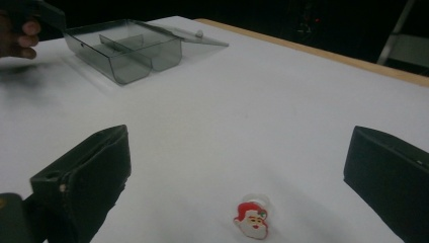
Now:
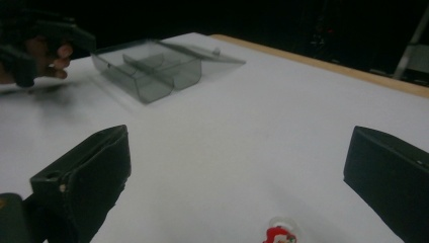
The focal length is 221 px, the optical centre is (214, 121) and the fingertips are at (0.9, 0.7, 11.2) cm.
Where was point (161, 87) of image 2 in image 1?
[139, 69]
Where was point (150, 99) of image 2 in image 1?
[127, 81]
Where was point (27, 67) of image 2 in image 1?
out of view
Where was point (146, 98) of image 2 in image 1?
[122, 80]
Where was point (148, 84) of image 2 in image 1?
[125, 66]
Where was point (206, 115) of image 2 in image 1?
[186, 97]
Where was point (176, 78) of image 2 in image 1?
[155, 59]
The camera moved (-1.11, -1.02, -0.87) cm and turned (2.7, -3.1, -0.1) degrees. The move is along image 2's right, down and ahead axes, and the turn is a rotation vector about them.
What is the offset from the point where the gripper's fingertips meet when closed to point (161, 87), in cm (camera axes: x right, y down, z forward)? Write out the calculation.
Same point in image 1: (139, 69)
Lens distortion: small
Without the rotation = (139, 69) rotated by (-2.7, 3.1, 0.1) degrees = (153, 81)
Disparity in x = 153 - 161 = -8 px, too small to triangulate
Depth ≈ 33.7 cm
Right of the camera = (x - centre x) * depth / focal length = (161 - 214) * 33.7 / 221 = -8.1 cm
Down from the camera = (y - centre y) * depth / focal length = (87 - 121) * 33.7 / 221 = -5.2 cm
Offset = (right, down, depth) - fingertips = (-8.1, -5.2, 33.7) - (0.9, 0.7, 11.2) = (-9.0, -5.9, 22.5) cm
Between the fingers? no
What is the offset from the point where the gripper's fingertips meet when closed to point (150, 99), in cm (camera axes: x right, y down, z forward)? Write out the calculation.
Same point in image 1: (127, 81)
Lens distortion: small
Without the rotation = (127, 81) rotated by (-2.7, 3.1, 0.1) degrees = (141, 92)
Disparity in x = 141 - 150 = -9 px, too small to triangulate
Depth ≈ 33.5 cm
Right of the camera = (x - centre x) * depth / focal length = (150 - 214) * 33.5 / 221 = -9.7 cm
Down from the camera = (y - centre y) * depth / focal length = (99 - 121) * 33.5 / 221 = -3.3 cm
Offset = (right, down, depth) - fingertips = (-9.7, -3.3, 33.5) - (0.9, 0.7, 11.2) = (-10.6, -4.0, 22.3) cm
Between the fingers? no
